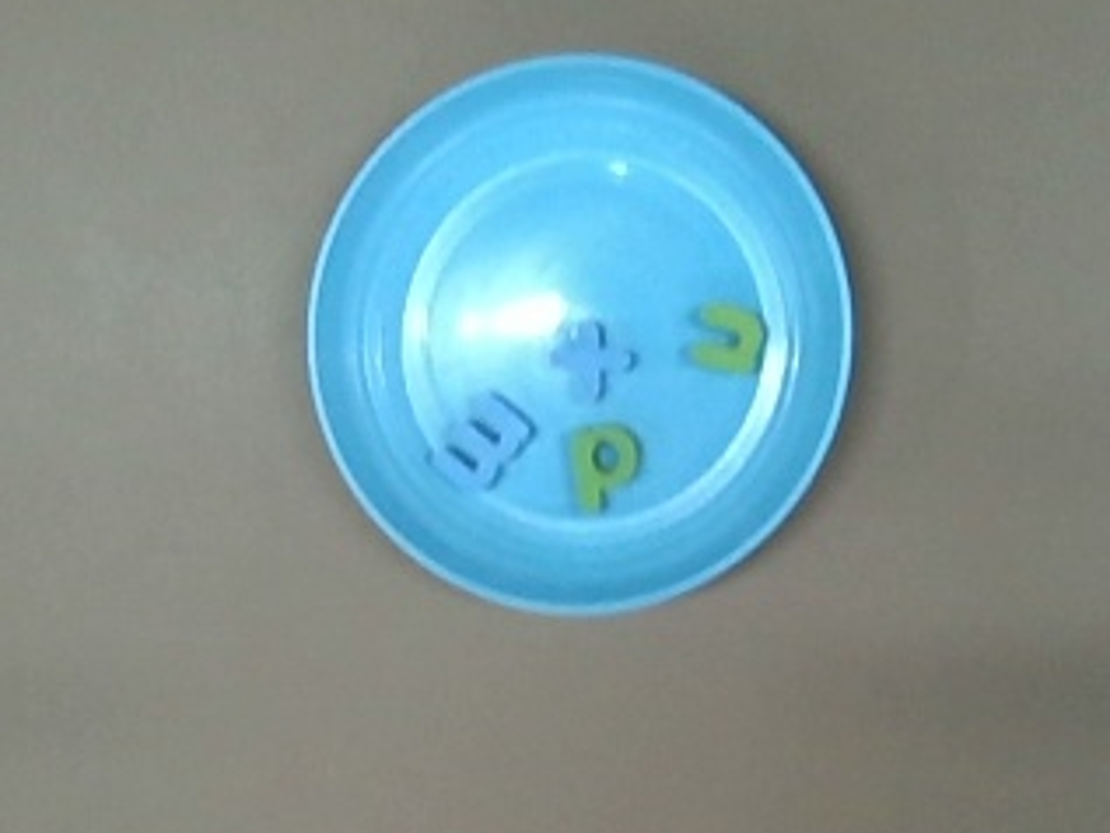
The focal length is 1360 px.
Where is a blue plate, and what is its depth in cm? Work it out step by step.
Position in the image: (586, 316)
Opposite edges: (579, 57), (579, 610)
Span in the image = 610 − 57 = 553 px
Physical span ≈ 19.9 cm
Depth = focal length × physical span / span in the image = 1360 × 19.9 / 553 = 48.9 cm
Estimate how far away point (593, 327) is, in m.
0.508
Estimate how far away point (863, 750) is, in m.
0.530
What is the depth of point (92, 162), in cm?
53.6
